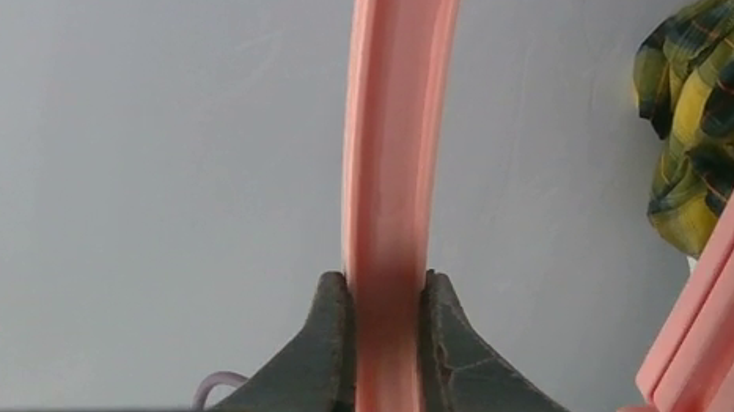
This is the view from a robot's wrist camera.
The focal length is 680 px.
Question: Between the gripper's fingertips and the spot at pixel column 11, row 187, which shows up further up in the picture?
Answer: the spot at pixel column 11, row 187

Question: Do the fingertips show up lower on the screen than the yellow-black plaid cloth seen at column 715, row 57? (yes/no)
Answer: yes

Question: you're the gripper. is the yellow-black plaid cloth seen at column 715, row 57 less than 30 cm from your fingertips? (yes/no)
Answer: no

